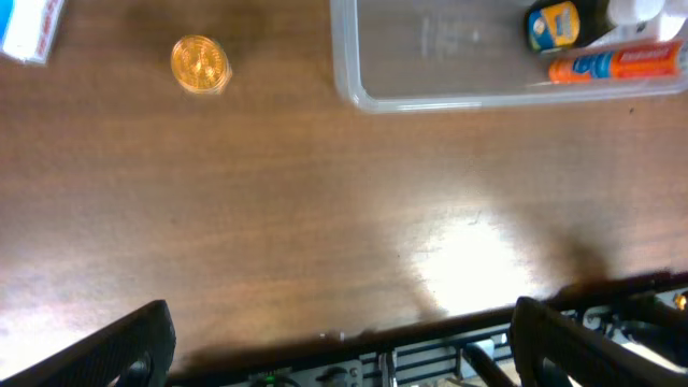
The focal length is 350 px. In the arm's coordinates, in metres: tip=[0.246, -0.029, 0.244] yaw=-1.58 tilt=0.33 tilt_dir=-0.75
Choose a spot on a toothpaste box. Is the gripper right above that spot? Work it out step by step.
Toothpaste box: at (19, 43)
Where the gripper would land: (285, 173)
Error right in the picture ≈ -0.186 m
Error up in the picture ≈ 0.104 m
Picture right, in the arm's axes = (cos(yaw), sin(yaw)) = (cos(-1.58), sin(-1.58)) = (-0.009, -1.000)
Picture up, in the arm's axes = (-sin(yaw), cos(yaw)) = (1.000, -0.009)
Move = error right · picture right + error up · picture up = -0.186 · (-0.009, -1.000) + 0.104 · (1.000, -0.009) = (0.106, 0.185) m
Goal = tip + move = (0.246, -0.029) + (0.106, 0.185) = (0.352, 0.156) m
Length of the move = √(0.106² + 0.185²) = 0.213 m
Lined up (within 0.02 m)? 0.213 ≥ 0.02, so no
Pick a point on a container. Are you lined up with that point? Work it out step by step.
Container: at (433, 54)
Where the gripper would land: (285, 173)
Error right in the picture ≈ 0.151 m
Error up in the picture ≈ 0.119 m
Picture right, in the arm's axes = (cos(yaw), sin(yaw)) = (cos(-1.58), sin(-1.58)) = (-0.009, -1.000)
Picture up, in the arm's axes = (-sin(yaw), cos(yaw)) = (1.000, -0.009)
Move = error right · picture right + error up · picture up = 0.151 · (-0.009, -1.000) + 0.119 · (1.000, -0.009) = (0.118, -0.152) m
Goal = tip + move = (0.246, -0.029) + (0.118, -0.152) = (0.364, -0.181) m
Length of the move = √(0.118² + (-0.152)²) = 0.192 m
Lined up (within 0.02 m)? 0.192 ≥ 0.02, so no
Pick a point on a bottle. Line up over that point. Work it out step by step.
Bottle: at (567, 23)
Where the gripper would land: (285, 173)
Error right in the picture ≈ 0.254 m
Error up in the picture ≈ 0.142 m
Picture right, in the arm's axes = (cos(yaw), sin(yaw)) = (cos(-1.58), sin(-1.58)) = (-0.009, -1.000)
Picture up, in the arm's axes = (-sin(yaw), cos(yaw)) = (1.000, -0.009)
Move = error right · picture right + error up · picture up = 0.254 · (-0.009, -1.000) + 0.142 · (1.000, -0.009) = (0.140, -0.255) m
Goal = tip + move = (0.246, -0.029) + (0.140, -0.255) = (0.386, -0.284) m
Length of the move = √(0.140² + (-0.255)²) = 0.291 m
Lined up before the move (within 0.02 m)? 0.291 ≥ 0.02, so no
